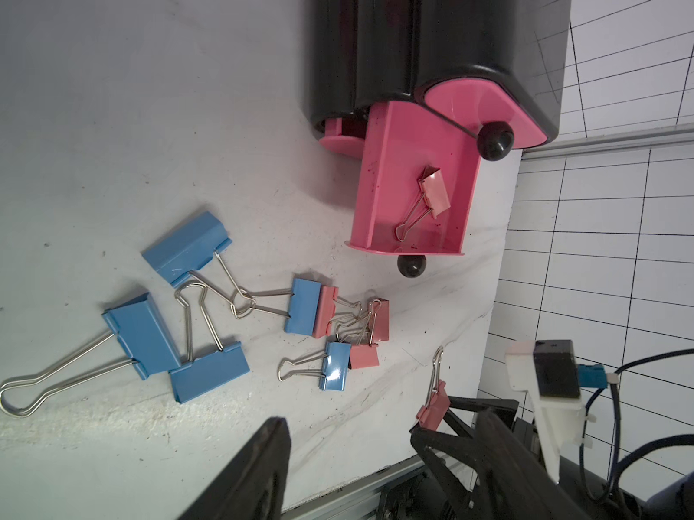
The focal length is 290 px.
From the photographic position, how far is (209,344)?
0.808ft

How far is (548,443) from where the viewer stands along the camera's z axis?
0.200 metres

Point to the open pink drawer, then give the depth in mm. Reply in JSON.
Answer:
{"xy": [370, 181], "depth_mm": 234}

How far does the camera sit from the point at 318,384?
1.086 ft

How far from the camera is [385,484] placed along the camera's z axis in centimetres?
43.9

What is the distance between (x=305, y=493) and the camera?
0.336 m

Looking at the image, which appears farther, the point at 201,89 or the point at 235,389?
the point at 235,389

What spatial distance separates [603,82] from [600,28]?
12.3 cm

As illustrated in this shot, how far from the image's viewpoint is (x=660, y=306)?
549 mm

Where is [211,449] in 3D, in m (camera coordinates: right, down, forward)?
(-0.114, 0.151, 0.258)

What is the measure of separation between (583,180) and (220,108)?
841mm

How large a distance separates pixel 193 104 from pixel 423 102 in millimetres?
167

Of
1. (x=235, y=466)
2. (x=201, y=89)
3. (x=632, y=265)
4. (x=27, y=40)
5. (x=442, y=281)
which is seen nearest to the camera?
(x=235, y=466)

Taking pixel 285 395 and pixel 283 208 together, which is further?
pixel 285 395

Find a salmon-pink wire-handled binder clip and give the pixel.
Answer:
(434,191)

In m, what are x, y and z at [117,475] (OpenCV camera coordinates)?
(-0.158, 0.140, 0.215)

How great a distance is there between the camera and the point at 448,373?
56.3 cm

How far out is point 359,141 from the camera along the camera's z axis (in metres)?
0.267

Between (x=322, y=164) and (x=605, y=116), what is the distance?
71.8 cm
